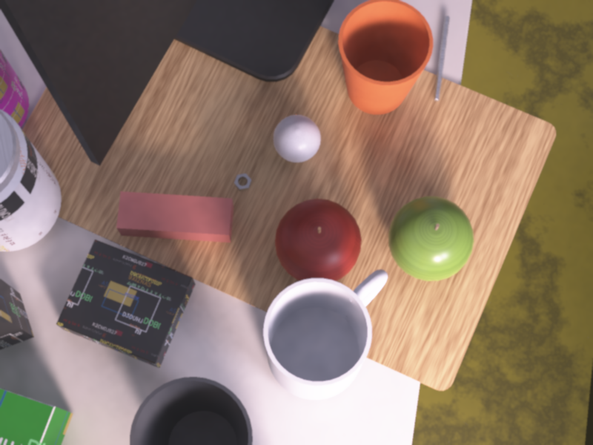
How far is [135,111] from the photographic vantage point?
0.896 m

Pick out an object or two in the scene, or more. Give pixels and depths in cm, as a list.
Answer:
- nut (242, 177): 87.7 cm
- ball (296, 138): 84.9 cm

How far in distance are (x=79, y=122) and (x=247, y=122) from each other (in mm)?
216

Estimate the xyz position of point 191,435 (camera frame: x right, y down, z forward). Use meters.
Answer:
(-0.083, 0.170, 0.824)

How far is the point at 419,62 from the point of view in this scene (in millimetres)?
845

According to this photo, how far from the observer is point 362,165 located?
0.885m

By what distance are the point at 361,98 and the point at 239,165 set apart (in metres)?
0.118

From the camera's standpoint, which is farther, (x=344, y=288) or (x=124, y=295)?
(x=124, y=295)

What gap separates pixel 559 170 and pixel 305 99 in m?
0.920

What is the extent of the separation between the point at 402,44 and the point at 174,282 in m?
0.275

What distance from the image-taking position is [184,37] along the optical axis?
2.965 ft

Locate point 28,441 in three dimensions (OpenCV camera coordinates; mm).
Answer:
(-197, 161, 760)

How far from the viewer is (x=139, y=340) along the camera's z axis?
2.683 feet

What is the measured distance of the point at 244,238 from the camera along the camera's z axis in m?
0.867

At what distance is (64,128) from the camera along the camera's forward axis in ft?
2.926

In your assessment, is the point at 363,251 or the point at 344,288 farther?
the point at 363,251

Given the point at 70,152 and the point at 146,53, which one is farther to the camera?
the point at 70,152

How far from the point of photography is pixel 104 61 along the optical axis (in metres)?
0.699
